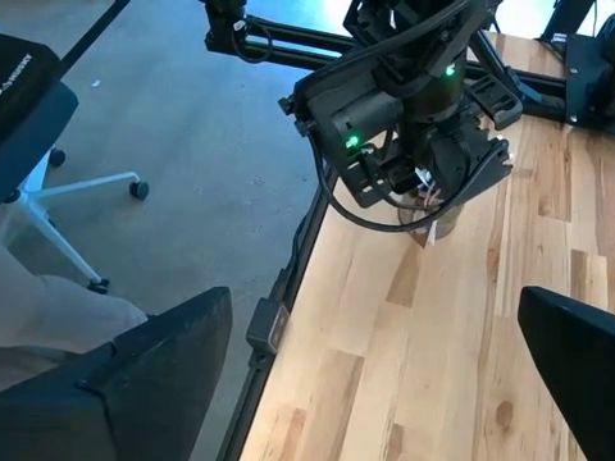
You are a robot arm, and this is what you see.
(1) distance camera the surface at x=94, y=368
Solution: about 6.7 cm
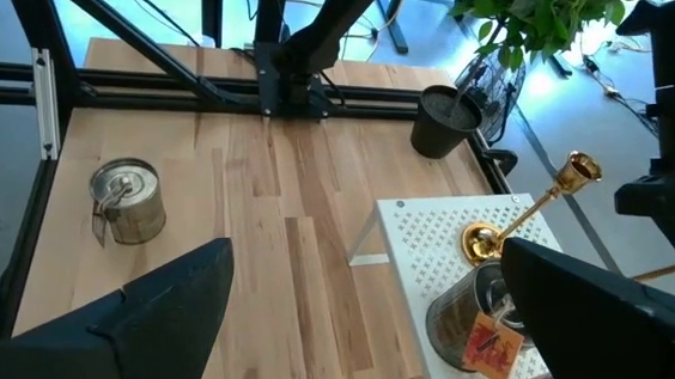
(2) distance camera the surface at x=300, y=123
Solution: about 73.3 cm
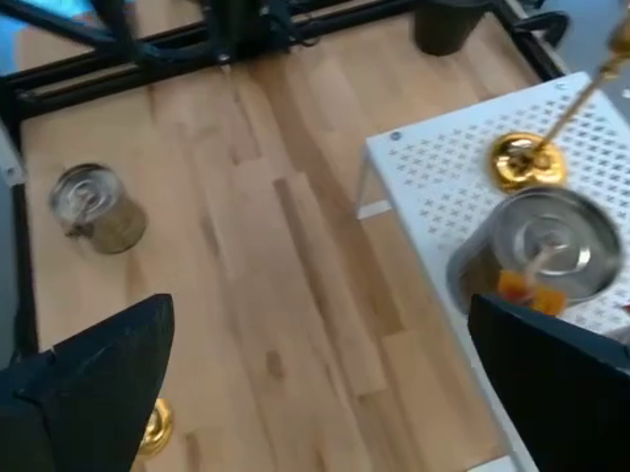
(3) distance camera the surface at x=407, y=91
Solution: about 61.6 cm
